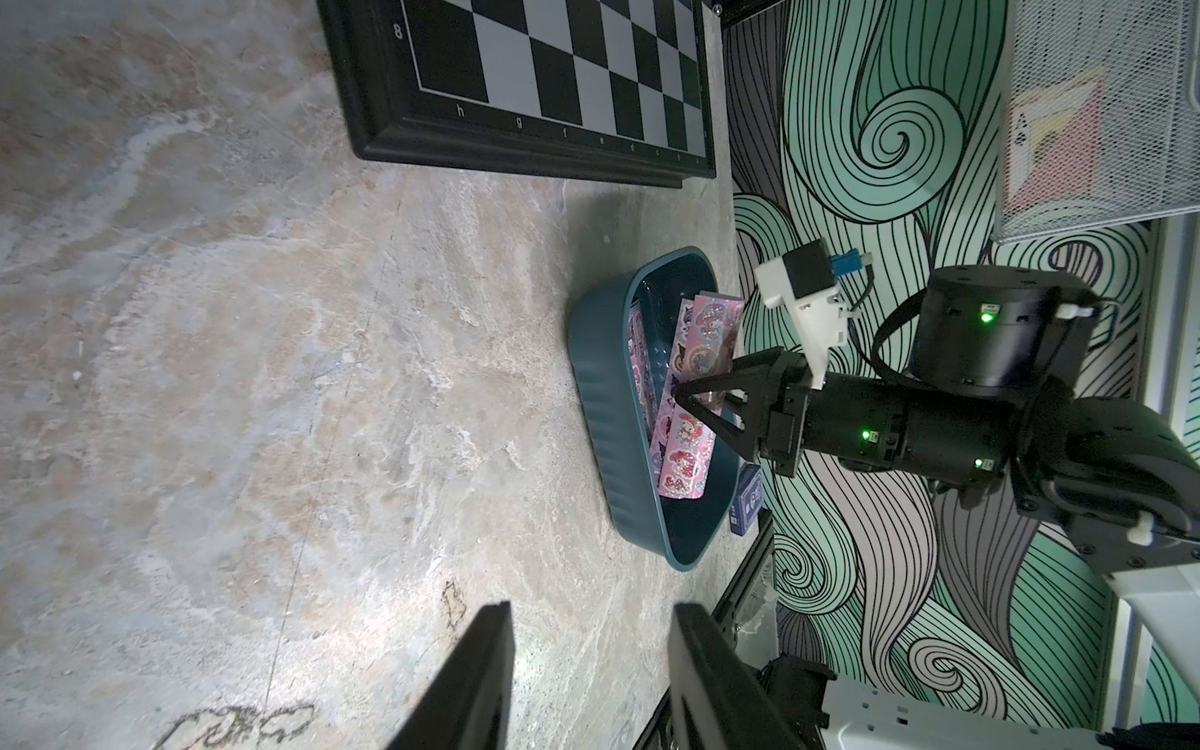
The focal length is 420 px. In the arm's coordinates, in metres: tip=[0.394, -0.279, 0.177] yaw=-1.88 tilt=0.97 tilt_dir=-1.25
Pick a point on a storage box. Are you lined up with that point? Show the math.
Storage box: at (600, 416)
Spot straight below the gripper: (327, 503)
Offset right in the image ≈ 0.182 m
Offset up in the image ≈ 0.034 m
Image right, in the arm's axes = (cos(yaw), sin(yaw)) = (cos(-1.88), sin(-1.88)) = (-0.304, -0.953)
Image up, in the arm's axes = (-sin(yaw), cos(yaw)) = (0.953, -0.304)
Move = offset right × image right + offset up × image up = 0.182 × (-0.304, -0.953) + 0.034 × (0.953, -0.304) = (-0.023, -0.184) m
Goal = tip + move = (0.394, -0.279) + (-0.023, -0.184) = (0.371, -0.463) m
Length of the move = √((-0.023)² + (-0.184)²) = 0.185 m
Lined up (within 0.02 m)? 0.185 ≥ 0.02, so no
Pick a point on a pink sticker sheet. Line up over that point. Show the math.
Pink sticker sheet: at (700, 363)
Spot straight below the gripper: (327, 503)
Offset right in the image ≈ 0.274 m
Offset up in the image ≈ 0.076 m
Image right, in the arm's axes = (cos(yaw), sin(yaw)) = (cos(-1.88), sin(-1.88)) = (-0.304, -0.953)
Image up, in the arm's axes = (-sin(yaw), cos(yaw)) = (0.953, -0.304)
Move = offset right × image right + offset up × image up = 0.274 × (-0.304, -0.953) + 0.076 × (0.953, -0.304) = (-0.011, -0.284) m
Goal = tip + move = (0.394, -0.279) + (-0.011, -0.284) = (0.383, -0.563) m
Length of the move = √((-0.011)² + (-0.284)²) = 0.284 m
Lined up before moving (within 0.02 m)? 0.284 ≥ 0.02, so no
